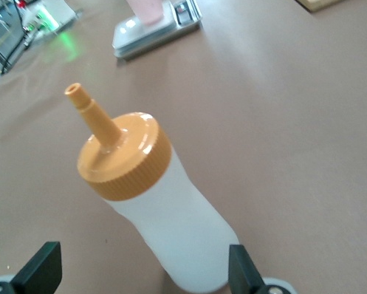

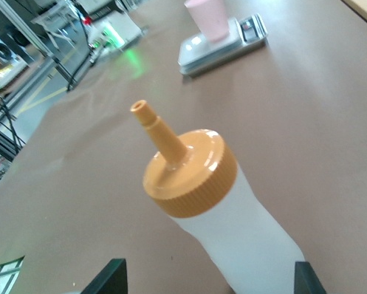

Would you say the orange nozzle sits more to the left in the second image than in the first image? No
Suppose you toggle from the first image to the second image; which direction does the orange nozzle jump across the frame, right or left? Right
